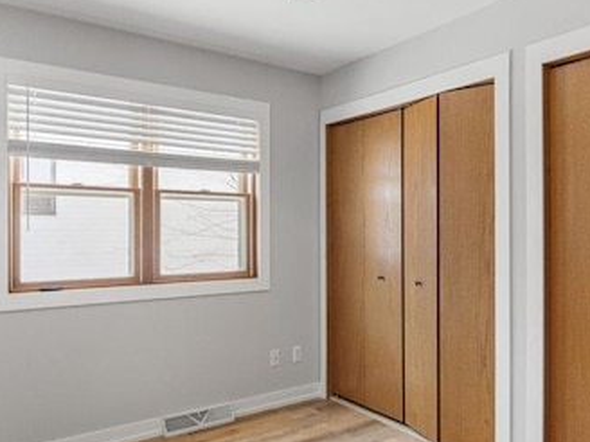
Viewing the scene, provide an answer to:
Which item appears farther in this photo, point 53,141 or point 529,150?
point 53,141

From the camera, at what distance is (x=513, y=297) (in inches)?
103

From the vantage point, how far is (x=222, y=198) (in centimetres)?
378

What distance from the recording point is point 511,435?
262cm

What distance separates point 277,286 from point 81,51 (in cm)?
200

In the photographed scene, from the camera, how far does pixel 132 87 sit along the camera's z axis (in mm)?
3355

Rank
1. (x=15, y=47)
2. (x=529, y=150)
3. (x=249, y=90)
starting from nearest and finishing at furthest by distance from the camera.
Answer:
(x=529, y=150) → (x=15, y=47) → (x=249, y=90)

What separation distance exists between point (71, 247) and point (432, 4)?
8.24 ft

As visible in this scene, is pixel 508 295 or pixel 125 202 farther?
pixel 125 202

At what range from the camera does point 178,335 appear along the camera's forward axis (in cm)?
350

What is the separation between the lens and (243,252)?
3.88 metres

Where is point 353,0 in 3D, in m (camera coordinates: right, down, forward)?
(0.33, -1.18, 2.81)

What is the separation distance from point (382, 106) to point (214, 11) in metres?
1.22

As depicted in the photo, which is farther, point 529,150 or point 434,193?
point 434,193

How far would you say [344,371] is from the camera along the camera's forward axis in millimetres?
3948

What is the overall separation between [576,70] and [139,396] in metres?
3.09

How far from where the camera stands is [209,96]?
3.64 metres

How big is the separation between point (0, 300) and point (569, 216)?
2.98m

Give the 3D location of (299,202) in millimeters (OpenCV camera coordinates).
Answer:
(53, -145, 4046)

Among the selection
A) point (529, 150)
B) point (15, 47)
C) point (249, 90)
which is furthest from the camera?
point (249, 90)

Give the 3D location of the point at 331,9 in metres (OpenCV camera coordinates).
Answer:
(0.22, -1.18, 2.93)

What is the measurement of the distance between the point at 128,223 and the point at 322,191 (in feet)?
4.82

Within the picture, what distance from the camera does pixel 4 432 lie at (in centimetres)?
295
